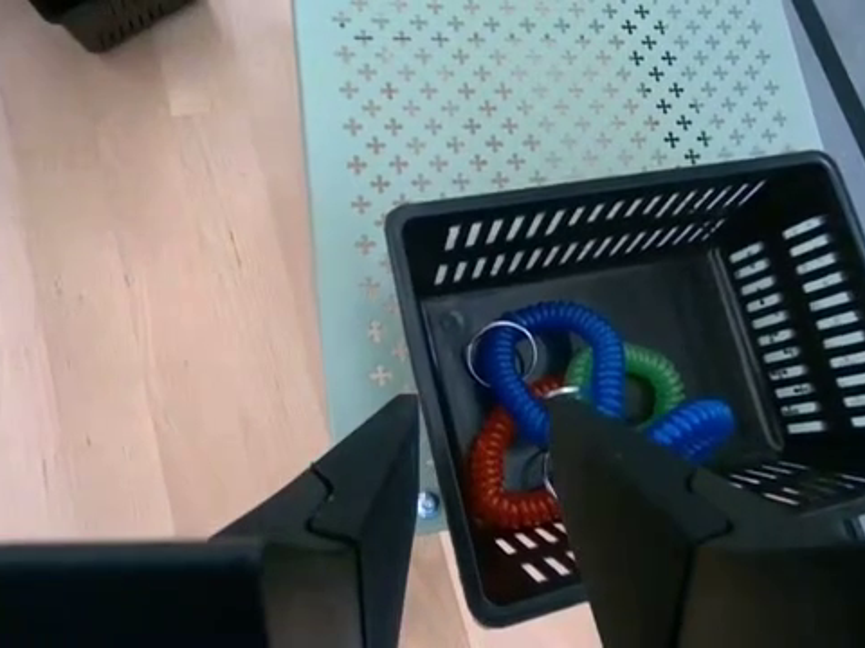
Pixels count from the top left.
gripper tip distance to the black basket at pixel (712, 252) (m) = 0.171
